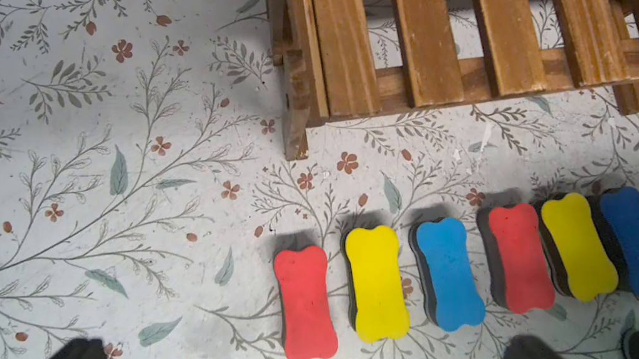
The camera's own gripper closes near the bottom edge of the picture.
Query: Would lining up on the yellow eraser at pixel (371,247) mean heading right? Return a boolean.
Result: true
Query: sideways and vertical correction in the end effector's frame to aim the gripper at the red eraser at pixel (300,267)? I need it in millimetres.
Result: right by 2 mm, down by 130 mm
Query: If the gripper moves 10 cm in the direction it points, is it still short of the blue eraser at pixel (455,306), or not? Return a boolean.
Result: true
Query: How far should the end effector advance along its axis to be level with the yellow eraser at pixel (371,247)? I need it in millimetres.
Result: 166 mm
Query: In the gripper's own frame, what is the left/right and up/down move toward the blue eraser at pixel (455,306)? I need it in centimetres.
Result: right by 11.0 cm, down by 15.4 cm
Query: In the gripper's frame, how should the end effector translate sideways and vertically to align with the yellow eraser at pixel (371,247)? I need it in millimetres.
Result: right by 52 mm, down by 122 mm
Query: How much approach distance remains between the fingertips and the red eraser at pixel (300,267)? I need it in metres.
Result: 0.155 m
